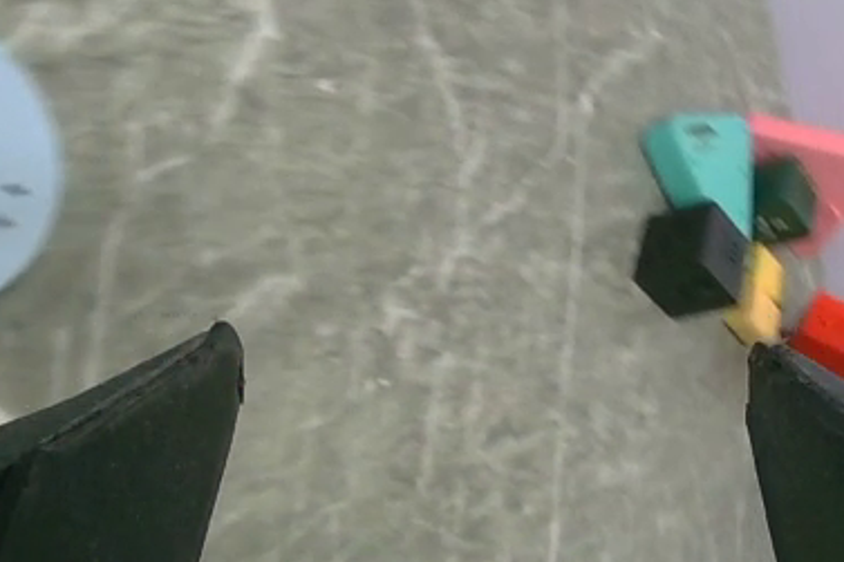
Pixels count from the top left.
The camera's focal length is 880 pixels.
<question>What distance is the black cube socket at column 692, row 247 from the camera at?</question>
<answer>61.4 cm</answer>
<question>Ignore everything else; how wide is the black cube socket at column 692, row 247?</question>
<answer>7.4 cm</answer>
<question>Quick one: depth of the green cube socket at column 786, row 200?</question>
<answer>72.8 cm</answer>
